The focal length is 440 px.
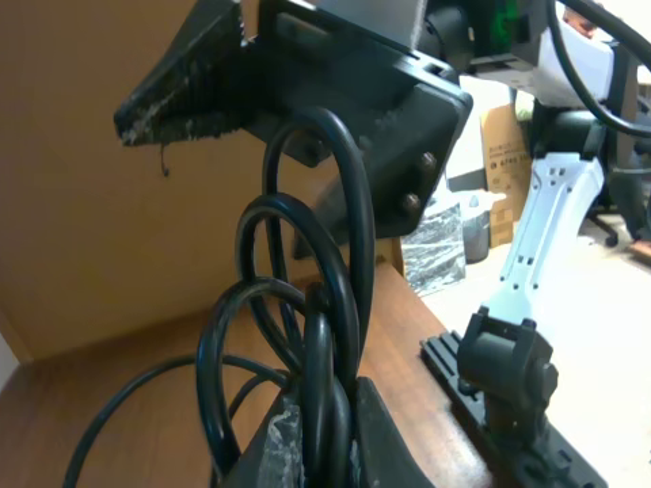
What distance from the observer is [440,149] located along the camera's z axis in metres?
0.17

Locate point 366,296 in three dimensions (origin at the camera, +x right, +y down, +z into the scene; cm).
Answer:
(0.9, 1.1, 9.6)

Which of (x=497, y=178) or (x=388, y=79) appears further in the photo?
(x=497, y=178)

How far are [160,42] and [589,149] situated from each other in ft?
2.26

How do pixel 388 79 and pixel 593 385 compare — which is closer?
pixel 388 79

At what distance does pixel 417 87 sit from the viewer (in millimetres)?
169

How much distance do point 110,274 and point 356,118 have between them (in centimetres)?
84.1

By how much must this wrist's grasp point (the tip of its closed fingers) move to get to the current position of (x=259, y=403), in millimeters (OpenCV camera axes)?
(-99, 202, 559)

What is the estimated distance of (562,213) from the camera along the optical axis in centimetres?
42.7

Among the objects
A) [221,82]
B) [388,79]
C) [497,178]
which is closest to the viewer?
[388,79]

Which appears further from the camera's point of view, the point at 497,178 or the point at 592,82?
the point at 497,178

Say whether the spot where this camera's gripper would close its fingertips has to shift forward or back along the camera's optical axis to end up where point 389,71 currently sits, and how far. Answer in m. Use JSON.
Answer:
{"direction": "forward", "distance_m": 0.082}

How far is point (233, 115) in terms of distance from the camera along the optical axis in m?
0.23

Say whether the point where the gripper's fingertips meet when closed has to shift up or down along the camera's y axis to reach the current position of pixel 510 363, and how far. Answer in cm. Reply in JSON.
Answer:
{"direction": "down", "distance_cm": 7.8}

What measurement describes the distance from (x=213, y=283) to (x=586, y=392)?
1420mm

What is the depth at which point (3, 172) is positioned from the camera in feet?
2.62

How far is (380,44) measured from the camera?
18.3cm

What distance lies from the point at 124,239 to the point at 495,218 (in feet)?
7.54

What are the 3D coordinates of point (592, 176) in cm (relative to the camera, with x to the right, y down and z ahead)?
(26.8, -6.7, 43.2)

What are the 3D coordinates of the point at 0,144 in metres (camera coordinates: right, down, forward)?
(-0.567, -0.174, 0.780)

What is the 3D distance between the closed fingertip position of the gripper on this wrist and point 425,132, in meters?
0.11

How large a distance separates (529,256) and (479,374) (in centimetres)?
12.8

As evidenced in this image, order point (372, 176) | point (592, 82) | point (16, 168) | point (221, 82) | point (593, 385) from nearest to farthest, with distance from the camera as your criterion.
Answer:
1. point (372, 176)
2. point (221, 82)
3. point (592, 82)
4. point (16, 168)
5. point (593, 385)

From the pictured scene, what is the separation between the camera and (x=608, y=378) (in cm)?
159.3

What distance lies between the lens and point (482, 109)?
251.5 centimetres

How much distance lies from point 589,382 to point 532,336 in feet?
4.93

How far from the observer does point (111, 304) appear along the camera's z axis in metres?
0.93
